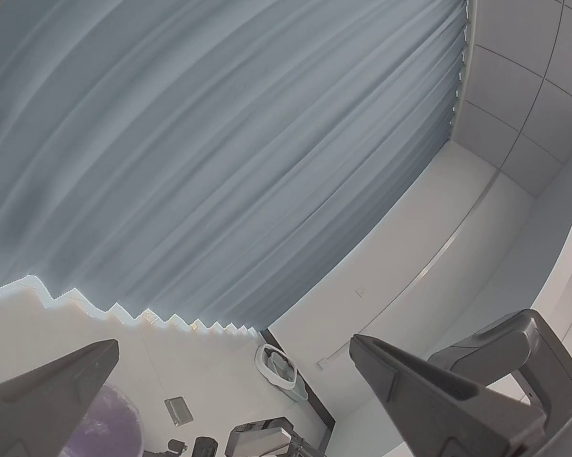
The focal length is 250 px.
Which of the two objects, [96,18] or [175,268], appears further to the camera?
[175,268]

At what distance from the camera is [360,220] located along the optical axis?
6.205 feet

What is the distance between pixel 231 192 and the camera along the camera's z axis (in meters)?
0.890

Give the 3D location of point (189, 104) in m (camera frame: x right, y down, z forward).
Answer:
(-0.255, -0.348, 0.603)

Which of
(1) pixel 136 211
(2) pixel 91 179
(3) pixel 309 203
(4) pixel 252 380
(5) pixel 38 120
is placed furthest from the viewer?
(4) pixel 252 380

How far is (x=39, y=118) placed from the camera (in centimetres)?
33.6

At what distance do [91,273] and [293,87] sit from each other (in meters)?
1.000

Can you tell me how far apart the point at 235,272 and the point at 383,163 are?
1141mm

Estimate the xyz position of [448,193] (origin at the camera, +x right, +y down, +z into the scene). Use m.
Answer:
(1.538, -0.310, 2.182)

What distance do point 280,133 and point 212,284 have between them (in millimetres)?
818

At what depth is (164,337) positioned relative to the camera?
113.1cm

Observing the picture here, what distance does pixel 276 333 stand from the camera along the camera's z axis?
2194mm

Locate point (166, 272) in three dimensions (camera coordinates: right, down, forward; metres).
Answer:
(-0.492, 0.187, 0.941)

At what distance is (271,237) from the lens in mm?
1267

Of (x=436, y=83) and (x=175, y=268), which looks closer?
(x=175, y=268)

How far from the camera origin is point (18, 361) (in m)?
0.385

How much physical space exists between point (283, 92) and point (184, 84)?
1.148 ft

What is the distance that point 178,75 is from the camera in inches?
18.55

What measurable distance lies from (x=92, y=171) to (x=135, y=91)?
0.247 m

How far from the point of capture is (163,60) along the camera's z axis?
0.450 metres

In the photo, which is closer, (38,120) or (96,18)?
(96,18)

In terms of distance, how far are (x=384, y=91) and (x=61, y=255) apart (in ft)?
4.951

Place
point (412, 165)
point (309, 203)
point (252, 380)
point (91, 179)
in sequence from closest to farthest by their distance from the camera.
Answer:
point (91, 179)
point (309, 203)
point (252, 380)
point (412, 165)
